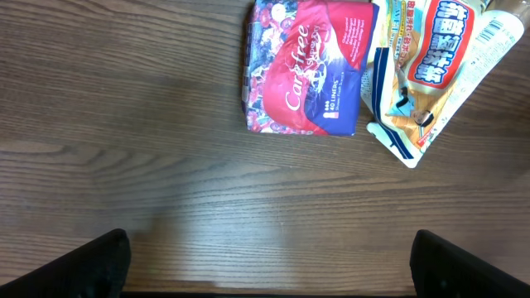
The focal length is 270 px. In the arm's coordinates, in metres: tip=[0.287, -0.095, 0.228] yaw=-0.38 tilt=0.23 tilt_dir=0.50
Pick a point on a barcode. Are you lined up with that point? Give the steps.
Barcode: at (493, 26)
Going straight down, the gripper lands at: (236, 123)
Gap right in the picture ~ 0.270 m
Gap up in the picture ~ 0.110 m
Picture right, in the arm's axes = (cos(yaw), sin(yaw)) = (cos(-0.38), sin(-0.38)) = (0.929, -0.371)
Picture up, in the arm's axes = (-sin(yaw), cos(yaw)) = (0.371, 0.929)
Move = gap right * picture right + gap up * picture up = 0.270 * (0.929, -0.371) + 0.110 * (0.371, 0.929) = (0.292, 0.002) m
New position = tip + move = (0.287, -0.095) + (0.292, 0.002) = (0.579, -0.093) m
Distance to move = sqrt(0.292**2 + 0.002**2) = 0.292 m
Lined up (within 0.02 m)? 0.292 >= 0.02, so no
